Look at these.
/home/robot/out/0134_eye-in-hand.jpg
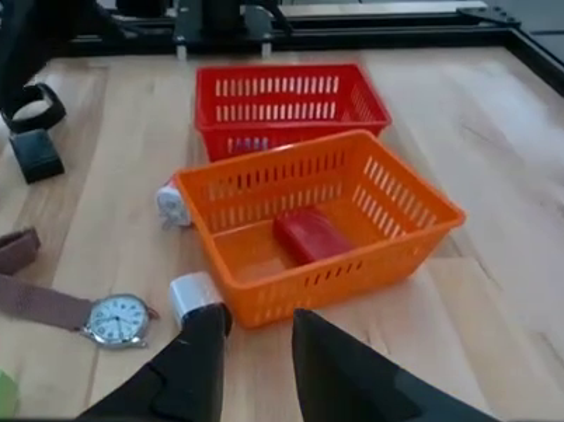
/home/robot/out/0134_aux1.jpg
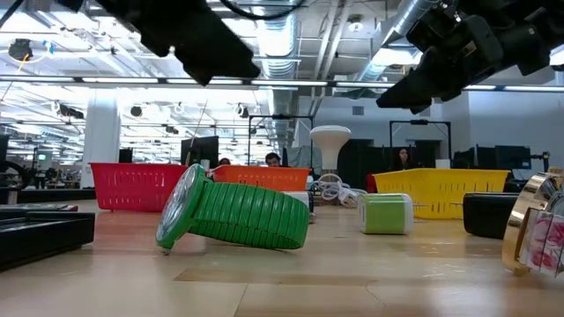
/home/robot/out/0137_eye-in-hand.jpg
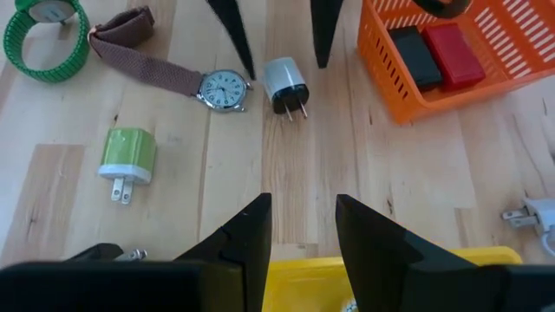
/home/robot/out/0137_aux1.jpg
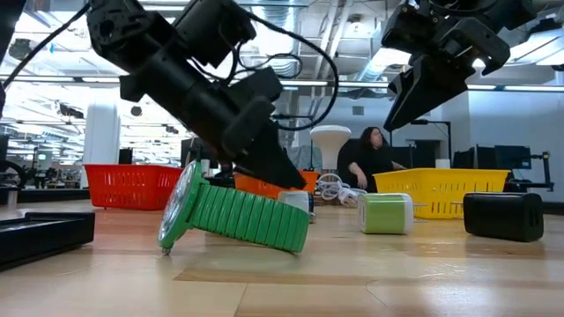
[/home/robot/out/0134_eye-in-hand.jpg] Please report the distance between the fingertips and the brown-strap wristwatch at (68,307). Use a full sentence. The brown-strap wristwatch at (68,307) sits 21.7 centimetres from the gripper's fingertips.
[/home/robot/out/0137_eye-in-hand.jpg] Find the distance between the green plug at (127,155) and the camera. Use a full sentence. In camera coordinates, the green plug at (127,155) has a depth of 19.3 centimetres.
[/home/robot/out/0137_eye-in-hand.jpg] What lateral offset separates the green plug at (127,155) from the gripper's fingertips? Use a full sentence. The arm's lateral step to align the jaws with the green plug at (127,155) is 11.4 centimetres left.
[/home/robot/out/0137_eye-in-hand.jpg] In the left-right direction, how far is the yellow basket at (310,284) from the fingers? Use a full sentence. Centering the tool tip on the yellow basket at (310,284) calls for a sideways translation of 1.3 centimetres right.
